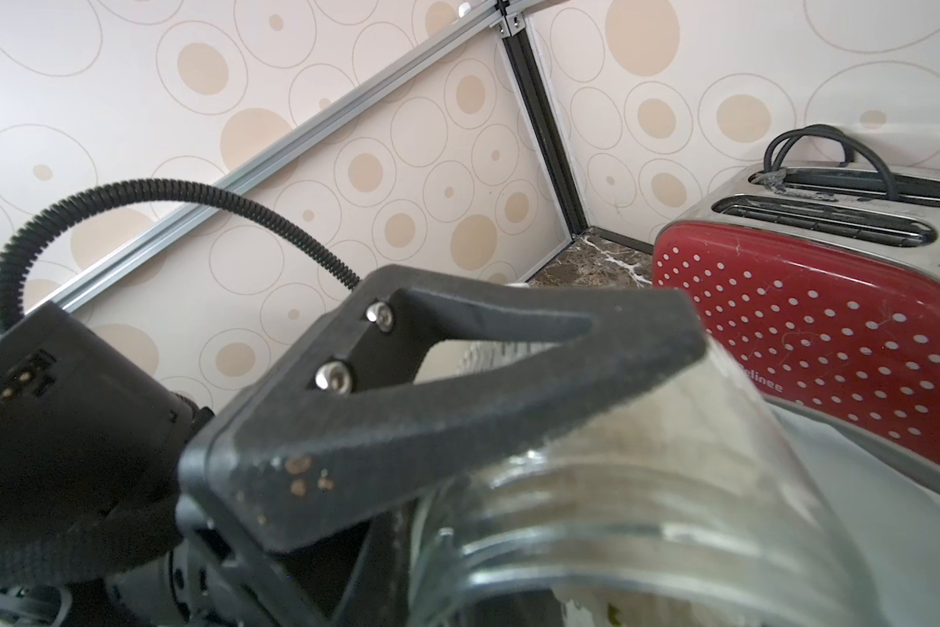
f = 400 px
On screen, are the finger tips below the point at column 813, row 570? No.
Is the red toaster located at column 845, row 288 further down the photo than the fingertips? No.
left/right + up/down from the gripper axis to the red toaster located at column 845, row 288 Right 31.4 cm / down 5.9 cm.
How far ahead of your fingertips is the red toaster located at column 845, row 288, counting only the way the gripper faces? 20.5 cm.
